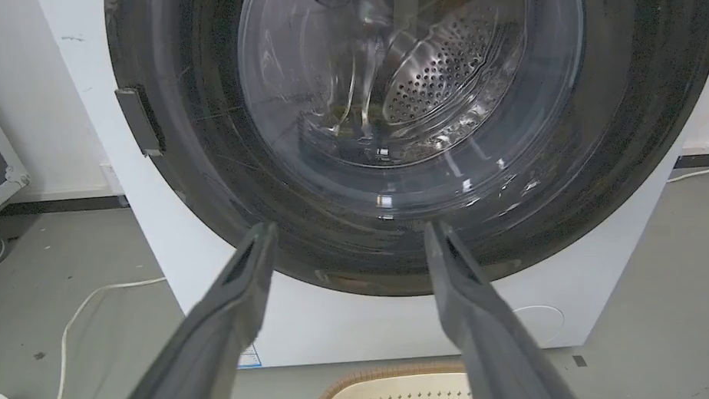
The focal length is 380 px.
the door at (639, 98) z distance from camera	32 cm.
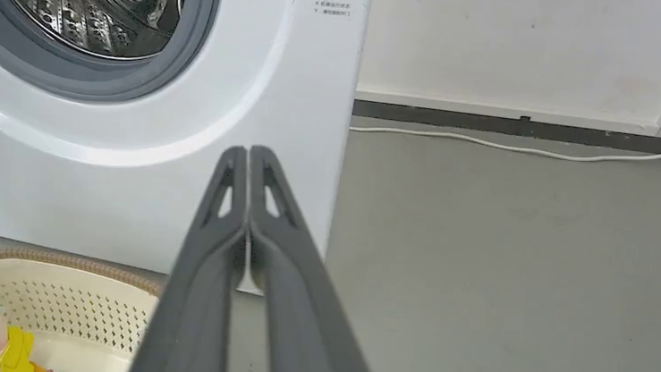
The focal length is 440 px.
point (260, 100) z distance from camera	43 cm.
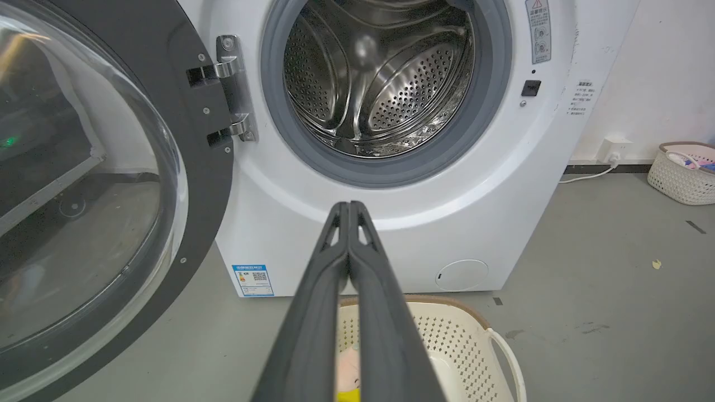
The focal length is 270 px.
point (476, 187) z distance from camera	47 cm.
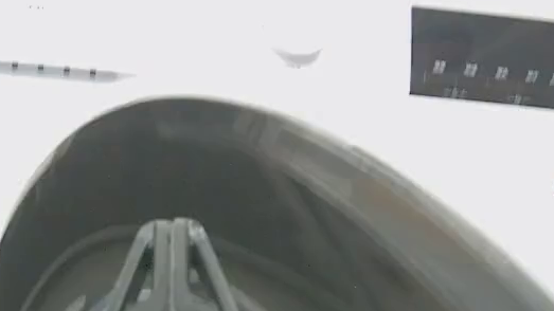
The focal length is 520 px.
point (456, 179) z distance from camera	47 cm.
